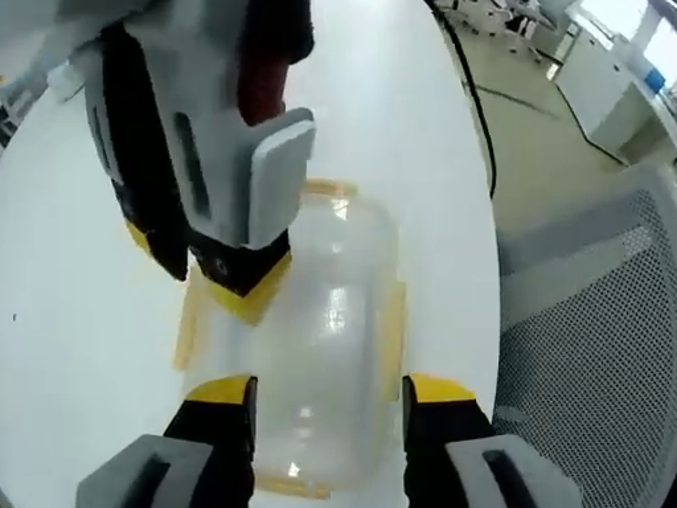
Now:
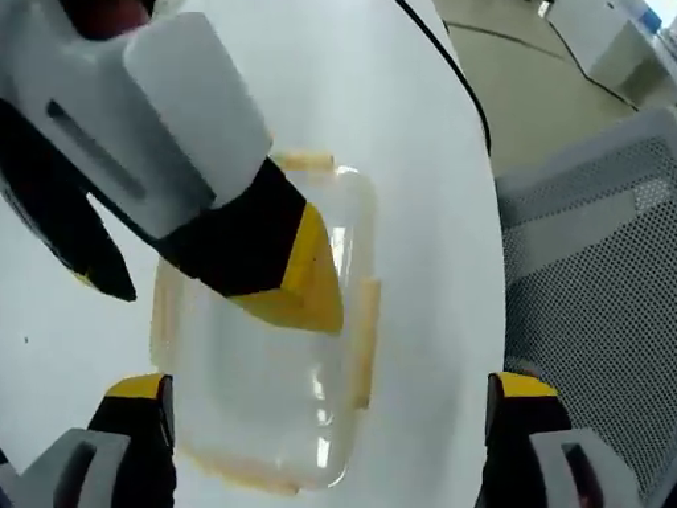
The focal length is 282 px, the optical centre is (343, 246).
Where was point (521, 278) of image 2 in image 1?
[513, 320]
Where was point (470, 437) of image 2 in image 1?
hidden
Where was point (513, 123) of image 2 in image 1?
[513, 184]
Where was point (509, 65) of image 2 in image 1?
[515, 126]
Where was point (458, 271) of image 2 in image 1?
[457, 308]
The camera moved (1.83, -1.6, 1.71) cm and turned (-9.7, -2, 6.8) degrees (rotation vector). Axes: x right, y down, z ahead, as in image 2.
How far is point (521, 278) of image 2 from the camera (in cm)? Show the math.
Same point in image 1: (513, 320)
Lens distortion: too large to triangulate
Estimated depth ≈ 21.0 cm
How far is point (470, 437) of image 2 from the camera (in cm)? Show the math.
Same point in image 1: hidden, so can't triangulate
Estimated depth ≈ 16.7 cm
